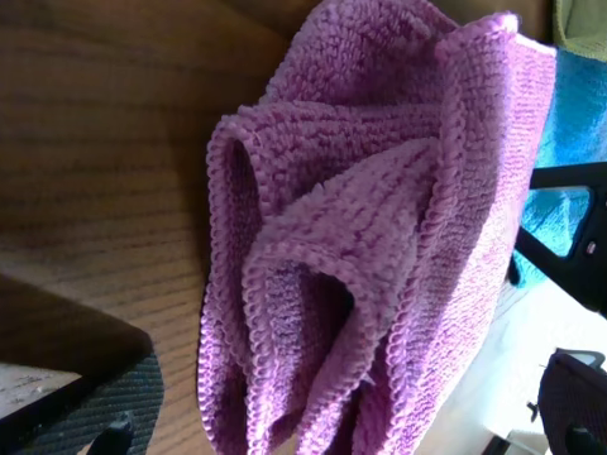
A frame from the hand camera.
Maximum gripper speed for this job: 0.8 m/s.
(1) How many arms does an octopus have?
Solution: Eight
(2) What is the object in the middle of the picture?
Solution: A folded purple cloth
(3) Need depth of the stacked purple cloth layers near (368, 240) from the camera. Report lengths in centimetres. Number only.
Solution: 7.7
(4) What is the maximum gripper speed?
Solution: 0.8 m/s
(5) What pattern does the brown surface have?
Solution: It has dark wood-grain lines running across it.
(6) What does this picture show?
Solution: A folded purple cloth sits on a brown wood-look surface, with blue fabric and black gripper parts near the edges.
